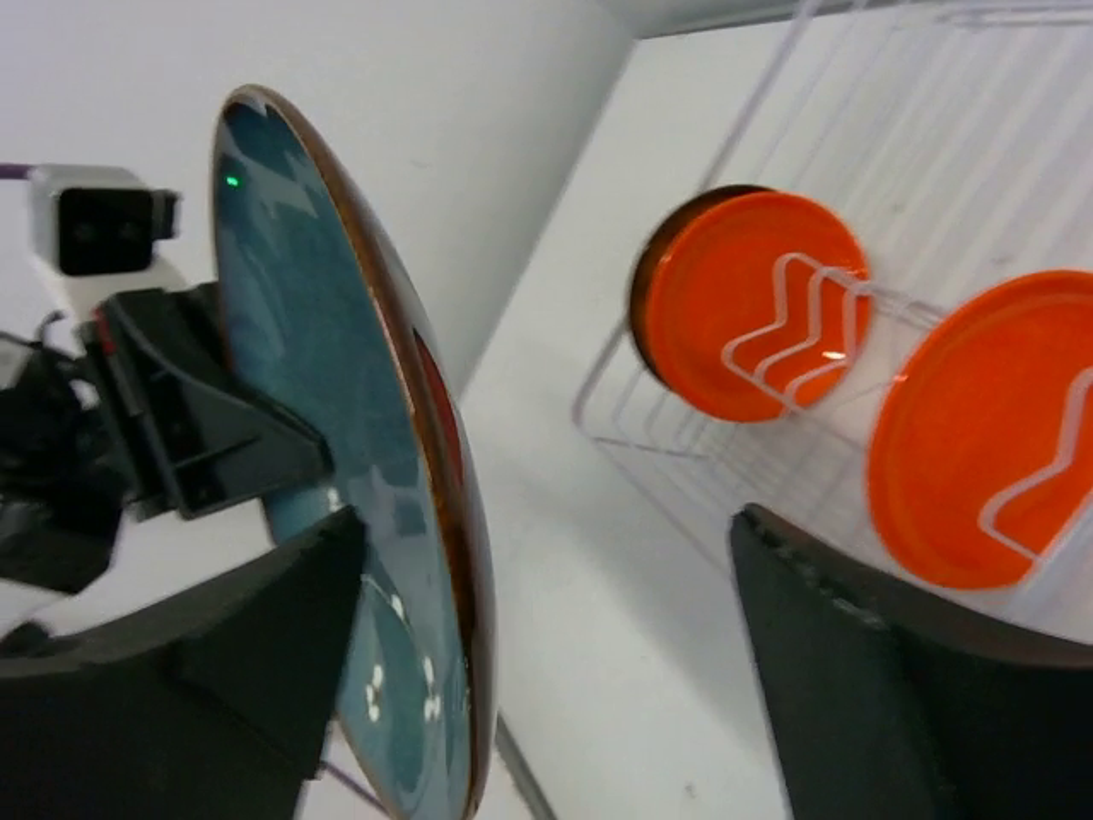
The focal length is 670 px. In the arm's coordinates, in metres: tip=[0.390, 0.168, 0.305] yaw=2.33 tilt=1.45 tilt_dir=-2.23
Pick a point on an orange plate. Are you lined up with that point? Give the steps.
Orange plate: pixel (969, 422)
Going straight down, the gripper lands at: (1038, 671)
Gap right in the picture ~ 0.034 m (as if seen from straight overhead; perspective puts the point's pixel left of the landing spot)
Gap up in the picture ~ 0.089 m
Picture right, in the arm's axes = (cos(yaw), sin(yaw)) = (cos(2.33), sin(2.33)) = (-0.688, 0.725)
Picture up, in the arm's axes = (-sin(yaw), cos(yaw)) = (-0.725, -0.688)
Move = gap right * picture right + gap up * picture up = 0.034 * (-0.688, 0.725) + 0.089 * (-0.725, -0.688) = (-0.088, -0.037) m
New position = tip + move = (0.390, 0.168) + (-0.088, -0.037) = (0.302, 0.131) m
Length of the move = sqrt((-0.088)**2 + (-0.037)**2) = 0.095 m
Lined up (within 0.02 m)? 0.095 >= 0.02, so no
